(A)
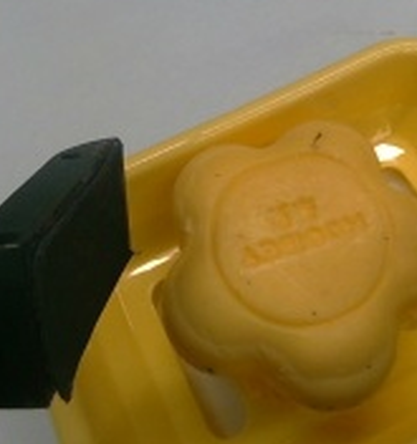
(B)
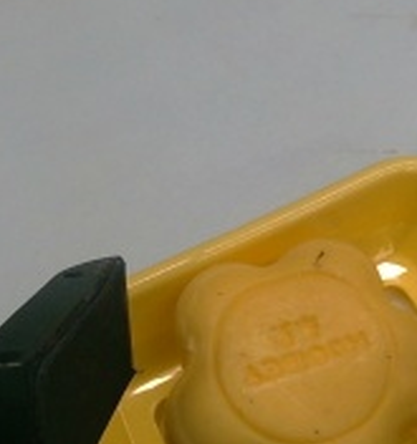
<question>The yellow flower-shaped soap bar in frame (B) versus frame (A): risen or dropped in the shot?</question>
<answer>Dropped</answer>
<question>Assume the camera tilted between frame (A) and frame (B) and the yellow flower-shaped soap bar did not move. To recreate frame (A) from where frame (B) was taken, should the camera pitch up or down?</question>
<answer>Down</answer>
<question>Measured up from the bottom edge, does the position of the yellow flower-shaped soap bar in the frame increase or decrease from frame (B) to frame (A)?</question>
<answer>Increase</answer>
